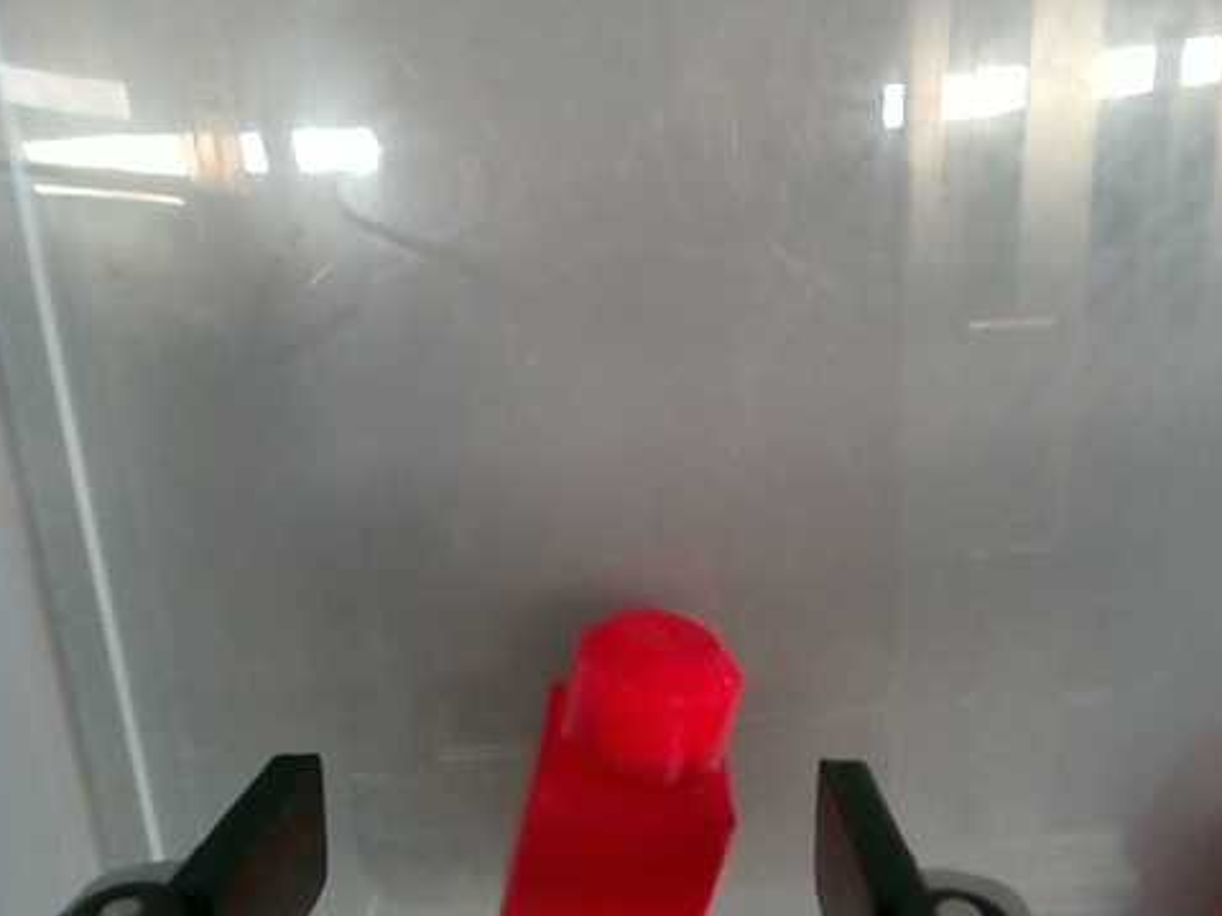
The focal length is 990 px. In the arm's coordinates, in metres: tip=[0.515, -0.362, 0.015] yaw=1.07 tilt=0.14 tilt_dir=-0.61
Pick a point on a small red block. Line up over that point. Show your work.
Small red block: at (618, 853)
Spot straight below the gripper: (568, 831)
Gap right in the image ≈ 0.009 m
Gap up in the image ≈ 0.008 m (as if seen from straight overhead; perspective puts the point's pixel below the landing spot)
Image right, in the arm's axes = (cos(yaw), sin(yaw)) = (cos(1.07), sin(1.07)) = (0.480, 0.877)
Image up, in the arm's axes = (-sin(yaw), cos(yaw)) = (-0.877, 0.480)
Move = gap right × image right + gap up × image up = 0.009 × (0.480, 0.877) + 0.008 × (-0.877, 0.480) = (-0.003, 0.012) m
New position = tip + move = (0.515, -0.362) + (-0.003, 0.012) = (0.512, -0.350) m
Length of the move = √((-0.003)² + 0.012²) = 0.012 m
Lined up before moving (within 0.02 m)? 0.012 < 0.02, so yes
